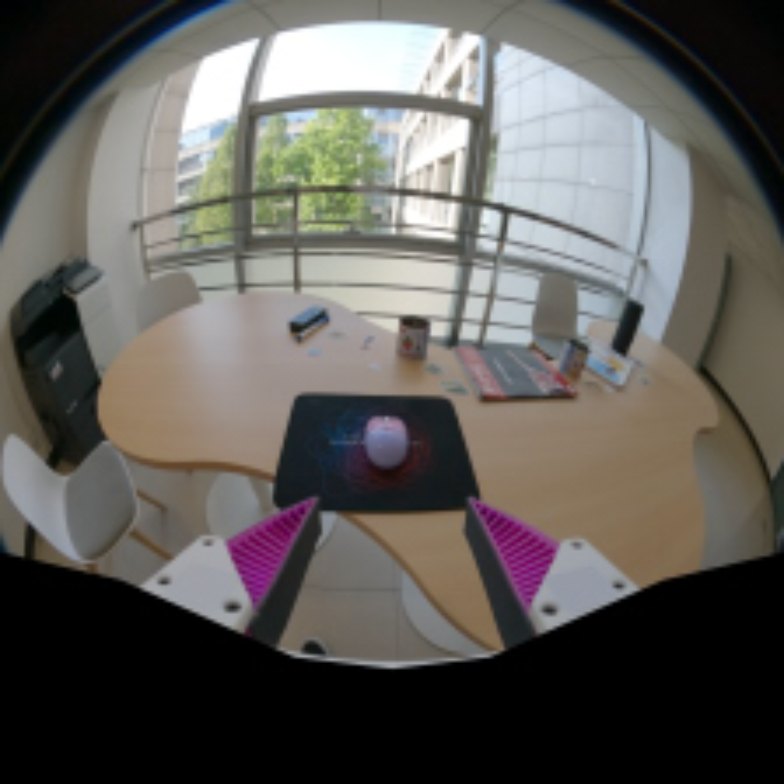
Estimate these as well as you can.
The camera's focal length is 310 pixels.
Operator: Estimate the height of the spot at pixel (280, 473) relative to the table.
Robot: about 0.0cm
